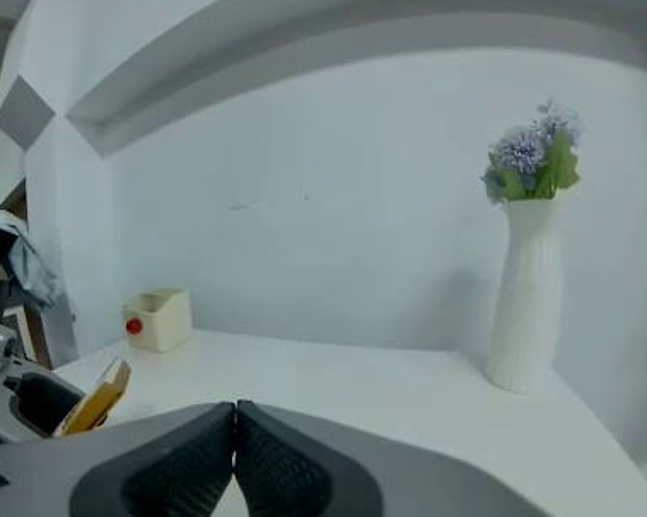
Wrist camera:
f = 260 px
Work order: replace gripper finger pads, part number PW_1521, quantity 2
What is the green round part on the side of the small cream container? It's red, not green; it looks like a knob or button.
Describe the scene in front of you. A white surface sits against a plain white wall, with a ribbed vase of flowers on the right and a small cream-colored container with a red round part on the left. Dark gripper fingers are at the bottom, and another gripper-like device at the left is next to a yellow object. Some bluish fabric is visible at the far left edge.
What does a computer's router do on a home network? A router directs data between the devices on the home network and the internet.
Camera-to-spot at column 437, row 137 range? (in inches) The image puts the spot at column 437, row 137 at a depth of 19.5 in.
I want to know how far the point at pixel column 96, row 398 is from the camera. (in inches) The point at pixel column 96, row 398 appears at a camera distance of 4.1 in.
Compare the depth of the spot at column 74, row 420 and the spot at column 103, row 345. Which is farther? Of the spot at column 74, row 420 and the spot at column 103, row 345, the one with the larger depth is the spot at column 103, row 345.
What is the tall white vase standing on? The vase is standing on a white tabletop, near the wall.
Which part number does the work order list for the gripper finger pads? The work order lists part number PW_1521.
